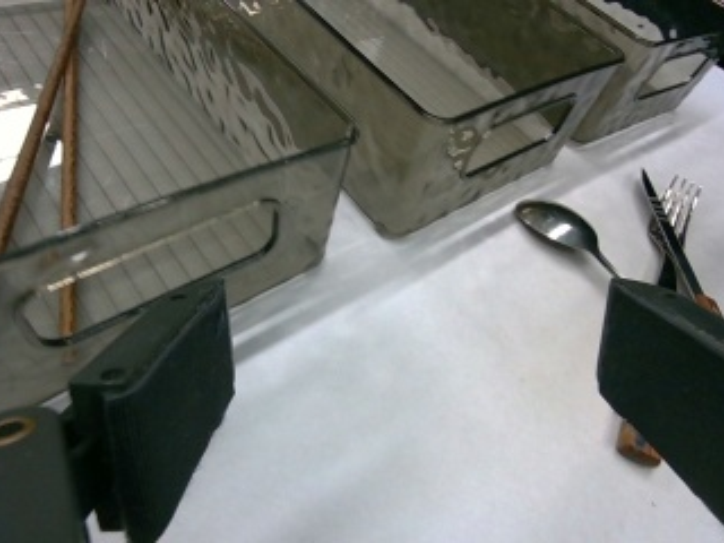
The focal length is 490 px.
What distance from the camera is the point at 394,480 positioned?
183mm

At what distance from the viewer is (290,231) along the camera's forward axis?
0.634 ft

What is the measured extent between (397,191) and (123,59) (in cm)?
18.9

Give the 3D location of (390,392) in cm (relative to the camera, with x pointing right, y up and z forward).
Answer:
(1.2, -5.0, 20.4)

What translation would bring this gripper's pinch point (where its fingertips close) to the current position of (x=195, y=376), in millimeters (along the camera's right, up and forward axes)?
(-40, -10, -32)

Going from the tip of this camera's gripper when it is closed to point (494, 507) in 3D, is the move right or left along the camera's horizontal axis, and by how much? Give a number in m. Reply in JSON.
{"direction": "right", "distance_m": 0.037}

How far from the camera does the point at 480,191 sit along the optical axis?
0.892 feet

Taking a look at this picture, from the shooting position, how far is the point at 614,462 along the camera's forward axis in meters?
0.205

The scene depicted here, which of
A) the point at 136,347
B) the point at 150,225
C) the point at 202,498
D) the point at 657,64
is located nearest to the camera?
the point at 136,347

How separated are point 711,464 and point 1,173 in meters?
0.277

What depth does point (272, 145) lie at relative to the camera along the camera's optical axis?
0.234 meters

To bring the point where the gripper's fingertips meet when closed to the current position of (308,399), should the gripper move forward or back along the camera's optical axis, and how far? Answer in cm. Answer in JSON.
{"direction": "forward", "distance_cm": 8.2}

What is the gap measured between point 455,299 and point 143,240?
14.6cm

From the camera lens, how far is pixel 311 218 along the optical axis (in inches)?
7.72

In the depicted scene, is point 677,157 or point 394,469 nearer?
point 394,469

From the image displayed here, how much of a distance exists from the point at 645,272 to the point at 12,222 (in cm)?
31.9

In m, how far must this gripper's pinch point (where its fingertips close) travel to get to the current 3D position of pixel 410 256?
0.138

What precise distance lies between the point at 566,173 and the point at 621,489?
0.654 feet

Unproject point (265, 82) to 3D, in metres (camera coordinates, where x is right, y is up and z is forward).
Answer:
(-0.041, 0.081, 0.213)

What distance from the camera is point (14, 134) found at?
0.242m

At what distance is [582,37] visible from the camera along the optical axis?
277mm

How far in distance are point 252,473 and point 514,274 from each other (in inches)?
6.34

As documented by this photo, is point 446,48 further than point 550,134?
Yes

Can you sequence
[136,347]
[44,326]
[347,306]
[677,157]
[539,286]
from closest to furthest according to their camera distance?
[136,347] < [44,326] < [347,306] < [539,286] < [677,157]

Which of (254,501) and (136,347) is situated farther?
(254,501)

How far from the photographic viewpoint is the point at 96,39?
0.297m

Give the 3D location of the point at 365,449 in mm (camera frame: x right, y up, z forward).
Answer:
(1, -68, 188)
